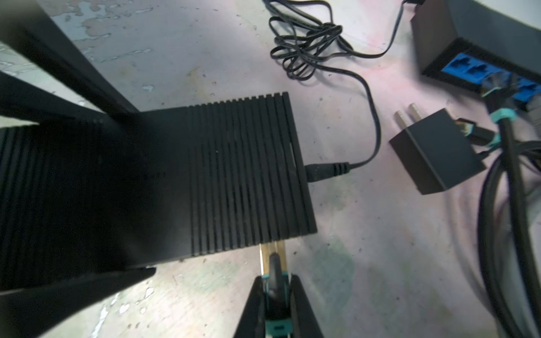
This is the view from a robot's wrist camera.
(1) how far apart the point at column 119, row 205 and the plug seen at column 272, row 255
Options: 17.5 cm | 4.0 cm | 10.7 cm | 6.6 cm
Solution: 6.6 cm
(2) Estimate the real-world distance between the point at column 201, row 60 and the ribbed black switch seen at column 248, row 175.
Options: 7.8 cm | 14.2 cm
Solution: 14.2 cm
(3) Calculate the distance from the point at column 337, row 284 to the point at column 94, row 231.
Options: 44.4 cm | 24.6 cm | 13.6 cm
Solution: 13.6 cm
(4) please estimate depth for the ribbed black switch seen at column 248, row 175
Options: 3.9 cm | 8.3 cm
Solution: 8.3 cm
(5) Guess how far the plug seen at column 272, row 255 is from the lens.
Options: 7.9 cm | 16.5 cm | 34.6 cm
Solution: 7.9 cm
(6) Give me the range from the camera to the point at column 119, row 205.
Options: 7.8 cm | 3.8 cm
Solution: 7.8 cm
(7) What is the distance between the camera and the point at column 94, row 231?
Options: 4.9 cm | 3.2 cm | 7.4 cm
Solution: 7.4 cm
